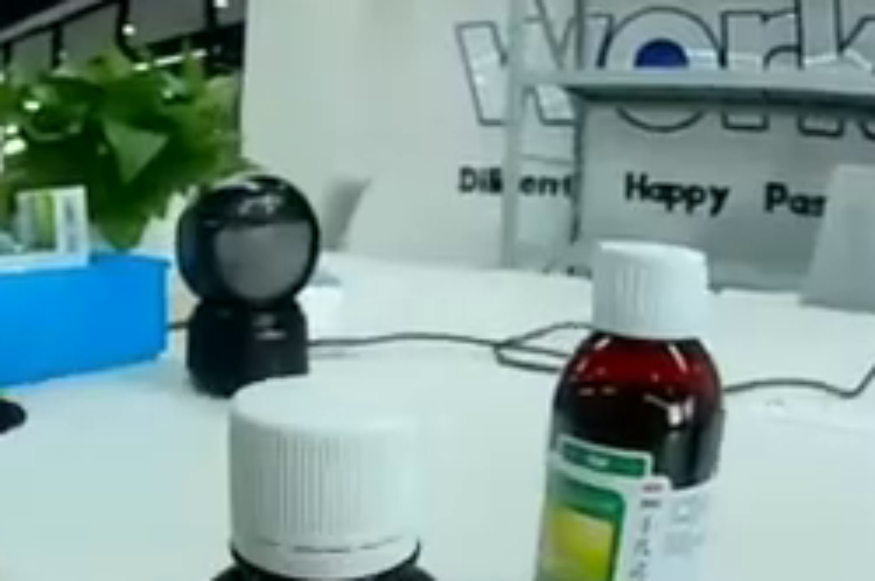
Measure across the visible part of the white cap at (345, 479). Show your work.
True span ~ 2.3 cm
Opposite edges: (232, 479), (414, 479)
Span in the image = 414 - 232 = 182 px
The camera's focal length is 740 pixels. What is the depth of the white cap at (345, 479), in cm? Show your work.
Depth = focal length * true span / span in the image = 740 * 2.3 / 182 = 9.4 cm
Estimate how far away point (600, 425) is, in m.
0.17
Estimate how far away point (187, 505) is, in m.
0.30
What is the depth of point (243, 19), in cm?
424.9
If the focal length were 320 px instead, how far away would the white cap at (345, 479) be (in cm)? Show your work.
Depth = focal length * true span / span in the image = 320 * 2.3 / 182 = 4.0 cm
